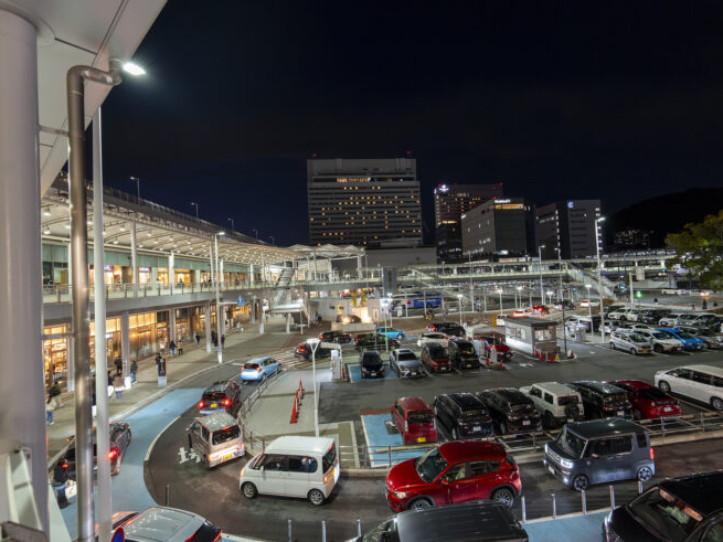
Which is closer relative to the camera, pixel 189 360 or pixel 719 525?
pixel 719 525

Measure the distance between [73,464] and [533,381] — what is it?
1796cm

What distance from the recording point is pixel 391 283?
1595 inches

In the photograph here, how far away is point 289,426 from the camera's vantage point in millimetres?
14204

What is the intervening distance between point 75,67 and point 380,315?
39597mm

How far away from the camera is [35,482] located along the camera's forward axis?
112 inches

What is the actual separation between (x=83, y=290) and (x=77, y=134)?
1360 millimetres

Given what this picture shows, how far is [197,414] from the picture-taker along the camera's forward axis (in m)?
16.2

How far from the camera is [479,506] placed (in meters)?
6.20

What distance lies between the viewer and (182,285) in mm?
27295

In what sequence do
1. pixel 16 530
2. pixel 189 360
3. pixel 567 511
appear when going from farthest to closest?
pixel 189 360 → pixel 567 511 → pixel 16 530

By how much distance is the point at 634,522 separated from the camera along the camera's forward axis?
20.3 feet

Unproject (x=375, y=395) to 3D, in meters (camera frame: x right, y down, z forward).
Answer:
(0.69, 5.74, 17.66)

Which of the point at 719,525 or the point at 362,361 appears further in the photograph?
the point at 362,361

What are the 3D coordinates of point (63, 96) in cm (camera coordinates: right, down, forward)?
(-335, -197, 447)

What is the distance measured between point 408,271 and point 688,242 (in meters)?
47.4

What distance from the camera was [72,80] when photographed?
349 centimetres

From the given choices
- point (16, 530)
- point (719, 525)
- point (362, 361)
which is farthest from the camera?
point (362, 361)

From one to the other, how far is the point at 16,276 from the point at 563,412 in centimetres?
1374

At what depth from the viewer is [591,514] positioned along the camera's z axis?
7603 millimetres

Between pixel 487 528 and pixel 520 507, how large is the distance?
3.50 meters

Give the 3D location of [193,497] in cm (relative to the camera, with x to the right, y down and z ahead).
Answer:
(-420, 569, 983)

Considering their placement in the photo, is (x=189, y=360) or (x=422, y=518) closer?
(x=422, y=518)
